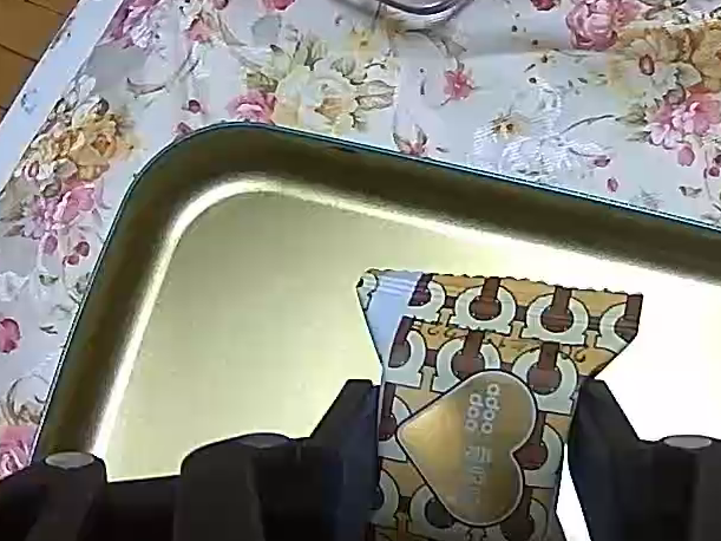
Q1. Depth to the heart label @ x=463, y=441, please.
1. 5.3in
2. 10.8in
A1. 1

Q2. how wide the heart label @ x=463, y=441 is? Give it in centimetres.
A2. 2.0cm

